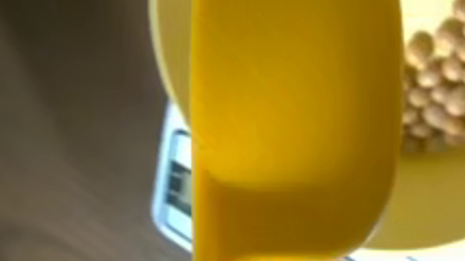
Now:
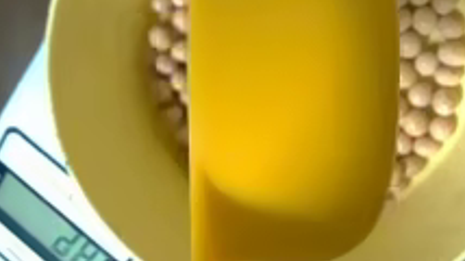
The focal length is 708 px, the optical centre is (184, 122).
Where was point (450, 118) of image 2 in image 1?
out of view
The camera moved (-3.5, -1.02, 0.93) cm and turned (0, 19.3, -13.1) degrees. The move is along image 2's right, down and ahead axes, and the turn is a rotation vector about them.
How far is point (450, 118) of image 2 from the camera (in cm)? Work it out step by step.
Same point in image 1: out of view, so can't triangulate
Depth by eye: about 19.0 cm
